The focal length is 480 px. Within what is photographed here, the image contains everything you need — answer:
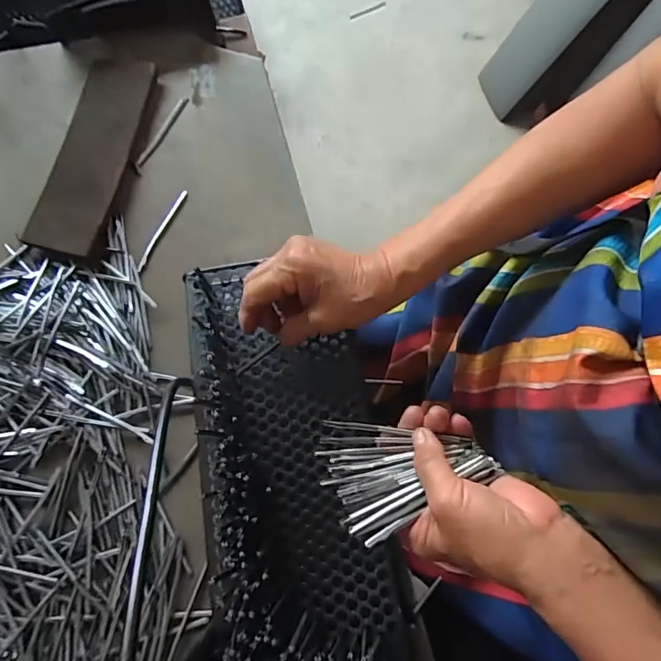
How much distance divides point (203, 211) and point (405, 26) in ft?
3.516

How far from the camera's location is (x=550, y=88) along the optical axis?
43.41 inches

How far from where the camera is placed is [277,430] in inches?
16.02

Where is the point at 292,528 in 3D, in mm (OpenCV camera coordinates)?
(-31, 159, 387)

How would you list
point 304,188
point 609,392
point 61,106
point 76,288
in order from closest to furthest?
1. point 609,392
2. point 76,288
3. point 61,106
4. point 304,188

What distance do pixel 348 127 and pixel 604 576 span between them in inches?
43.57

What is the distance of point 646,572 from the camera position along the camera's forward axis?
27.1 cm

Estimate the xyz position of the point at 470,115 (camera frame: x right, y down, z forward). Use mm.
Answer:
(346, -532, 1193)

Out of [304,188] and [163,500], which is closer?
[163,500]

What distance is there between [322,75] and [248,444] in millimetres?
1086

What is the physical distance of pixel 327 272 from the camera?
1.158 ft

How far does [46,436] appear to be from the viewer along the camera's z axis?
0.483 meters

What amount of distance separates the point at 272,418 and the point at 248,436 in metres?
0.025

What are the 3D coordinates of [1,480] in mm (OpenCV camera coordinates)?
(-321, 147, 471)

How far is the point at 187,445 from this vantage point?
0.485 metres

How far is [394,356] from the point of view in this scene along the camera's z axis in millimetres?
507

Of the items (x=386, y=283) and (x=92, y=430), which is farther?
(x=92, y=430)

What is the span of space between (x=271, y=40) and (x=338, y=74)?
19.4 centimetres

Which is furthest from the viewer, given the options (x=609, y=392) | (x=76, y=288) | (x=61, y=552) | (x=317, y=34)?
(x=317, y=34)

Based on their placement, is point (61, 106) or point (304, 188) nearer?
point (61, 106)

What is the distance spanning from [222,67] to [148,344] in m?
0.351

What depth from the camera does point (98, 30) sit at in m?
0.593

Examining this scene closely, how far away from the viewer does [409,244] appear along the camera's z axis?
37.2 centimetres
